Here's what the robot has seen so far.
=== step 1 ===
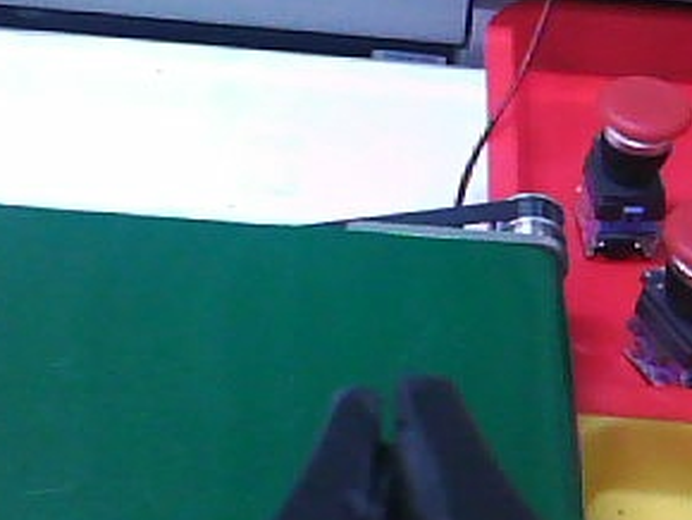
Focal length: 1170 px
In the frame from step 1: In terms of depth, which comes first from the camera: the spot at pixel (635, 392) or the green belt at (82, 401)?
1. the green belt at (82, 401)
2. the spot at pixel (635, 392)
1.
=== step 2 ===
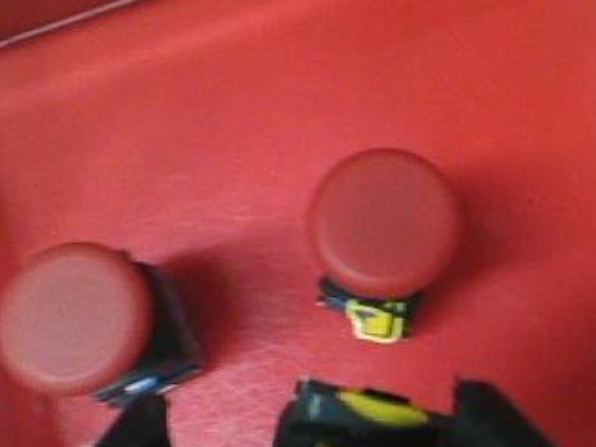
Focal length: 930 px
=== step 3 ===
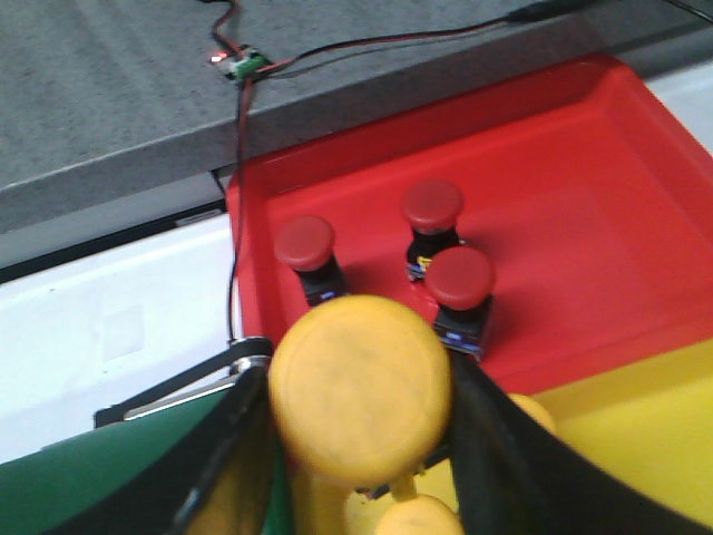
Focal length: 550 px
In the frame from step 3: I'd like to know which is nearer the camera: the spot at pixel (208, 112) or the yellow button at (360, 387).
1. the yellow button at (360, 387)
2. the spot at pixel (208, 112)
1.
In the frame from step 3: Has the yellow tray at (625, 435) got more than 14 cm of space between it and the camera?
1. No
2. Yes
2.
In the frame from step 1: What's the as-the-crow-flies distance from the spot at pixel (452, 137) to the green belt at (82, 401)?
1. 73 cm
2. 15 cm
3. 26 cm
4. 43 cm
3.
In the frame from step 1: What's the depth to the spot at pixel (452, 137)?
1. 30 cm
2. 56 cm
2.
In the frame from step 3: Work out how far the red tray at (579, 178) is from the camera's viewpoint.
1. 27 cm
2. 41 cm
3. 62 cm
2.
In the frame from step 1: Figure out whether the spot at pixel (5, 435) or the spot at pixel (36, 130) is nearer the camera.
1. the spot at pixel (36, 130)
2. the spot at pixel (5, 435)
2.
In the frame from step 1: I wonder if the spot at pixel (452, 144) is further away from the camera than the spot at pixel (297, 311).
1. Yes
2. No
1.
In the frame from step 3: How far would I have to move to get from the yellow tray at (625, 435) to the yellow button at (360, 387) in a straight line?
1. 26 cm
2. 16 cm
1.
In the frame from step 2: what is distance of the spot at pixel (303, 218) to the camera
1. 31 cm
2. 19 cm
1.
